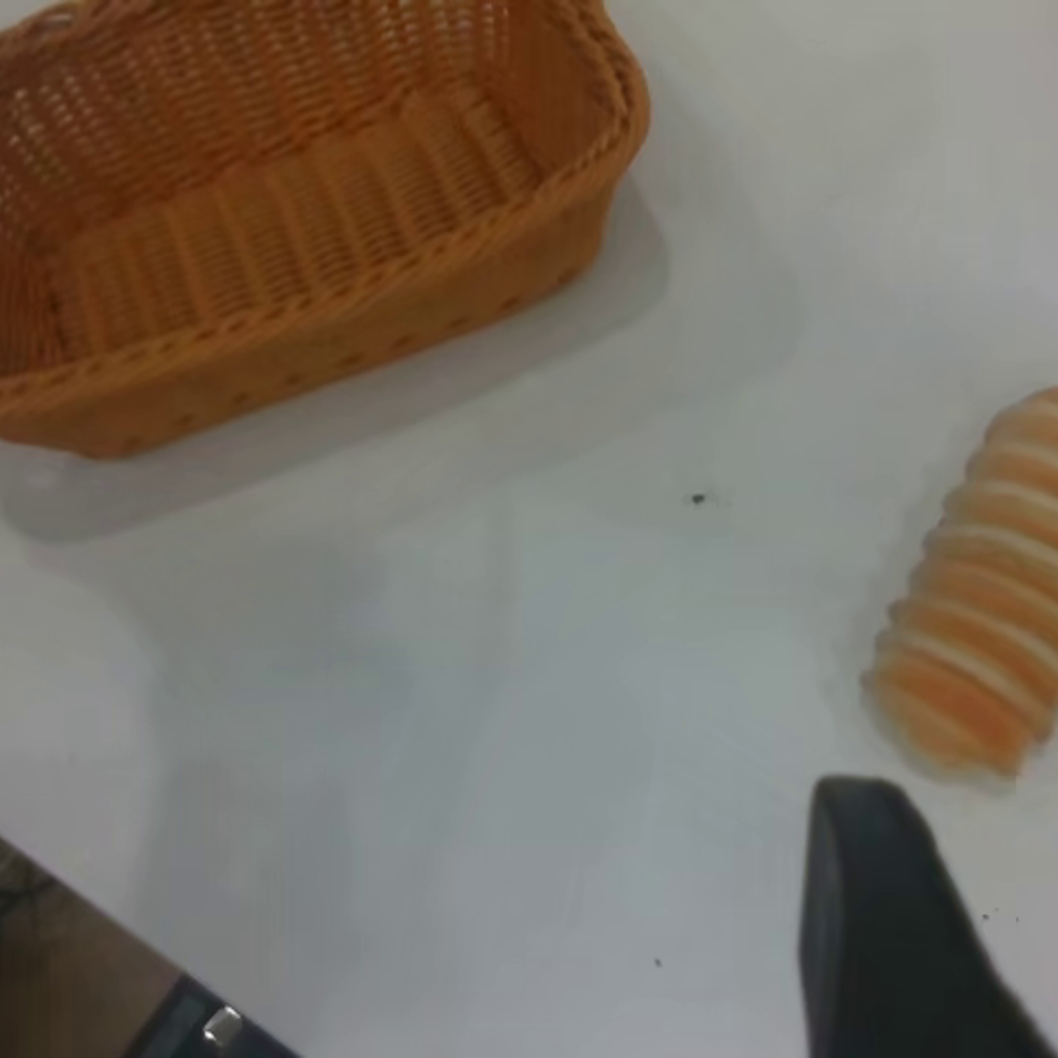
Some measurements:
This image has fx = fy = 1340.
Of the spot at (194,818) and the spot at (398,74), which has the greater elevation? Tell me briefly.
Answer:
Of the spot at (194,818) and the spot at (398,74), the spot at (398,74) is higher.
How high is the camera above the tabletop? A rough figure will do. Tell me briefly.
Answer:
The camera is 0.44 meters above the tabletop.
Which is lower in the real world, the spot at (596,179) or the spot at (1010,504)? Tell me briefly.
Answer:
Of the spot at (596,179) and the spot at (1010,504), the spot at (1010,504) is lower.
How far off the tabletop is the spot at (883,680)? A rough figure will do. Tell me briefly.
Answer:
The spot at (883,680) is 0.03 meters above the tabletop.
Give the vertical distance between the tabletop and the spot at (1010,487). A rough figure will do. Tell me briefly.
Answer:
Relative to the tabletop, the height of the spot at (1010,487) is 0.04 meters.
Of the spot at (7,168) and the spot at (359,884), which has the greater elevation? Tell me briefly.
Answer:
The one that's higher is the spot at (7,168).
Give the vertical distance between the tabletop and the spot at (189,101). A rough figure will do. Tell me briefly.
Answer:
Measured up from the tabletop, the spot at (189,101) is at 0.05 meters.
